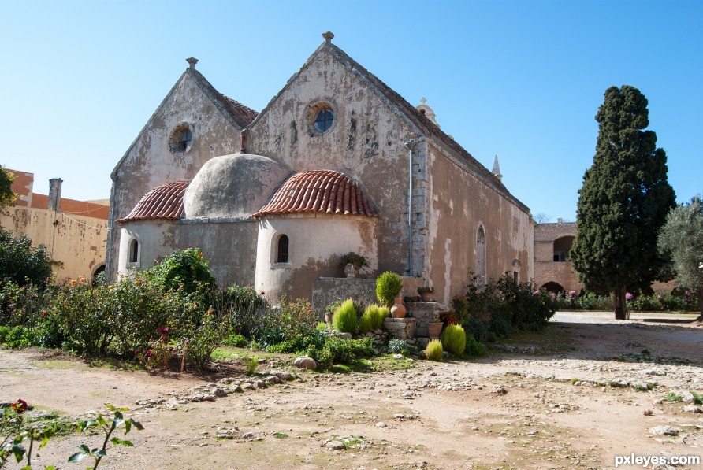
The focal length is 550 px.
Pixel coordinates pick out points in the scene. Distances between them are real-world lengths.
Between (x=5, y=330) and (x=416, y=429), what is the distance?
10271mm

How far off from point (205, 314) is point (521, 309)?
41.7 feet

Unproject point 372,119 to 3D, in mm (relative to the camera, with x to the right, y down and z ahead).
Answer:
(628, -3483, 16500)

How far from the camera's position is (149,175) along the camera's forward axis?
833 inches

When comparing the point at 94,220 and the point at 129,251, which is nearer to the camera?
the point at 129,251

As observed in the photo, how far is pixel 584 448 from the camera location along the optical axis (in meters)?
5.65

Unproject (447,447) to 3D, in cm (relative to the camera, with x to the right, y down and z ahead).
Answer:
(98, 218, 562)

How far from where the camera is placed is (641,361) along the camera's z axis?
42.4 ft

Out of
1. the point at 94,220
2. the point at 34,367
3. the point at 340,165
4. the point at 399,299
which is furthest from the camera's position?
the point at 94,220

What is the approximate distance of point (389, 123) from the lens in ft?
53.1

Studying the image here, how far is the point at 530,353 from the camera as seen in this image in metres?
14.1

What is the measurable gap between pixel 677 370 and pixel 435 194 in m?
7.55

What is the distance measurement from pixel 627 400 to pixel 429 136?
939cm

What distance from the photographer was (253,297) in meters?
15.1

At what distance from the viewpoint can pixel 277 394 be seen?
814 cm

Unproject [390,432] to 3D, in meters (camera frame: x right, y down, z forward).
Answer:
(0.44, 2.21, 6.14)

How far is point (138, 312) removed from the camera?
10242mm

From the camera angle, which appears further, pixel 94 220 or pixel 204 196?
pixel 94 220

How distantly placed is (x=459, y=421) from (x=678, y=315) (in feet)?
103

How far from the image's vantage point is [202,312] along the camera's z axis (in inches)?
488

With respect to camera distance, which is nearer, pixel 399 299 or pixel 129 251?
pixel 399 299

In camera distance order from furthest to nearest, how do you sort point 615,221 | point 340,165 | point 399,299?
point 615,221 > point 340,165 > point 399,299

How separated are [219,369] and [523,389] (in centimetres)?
531
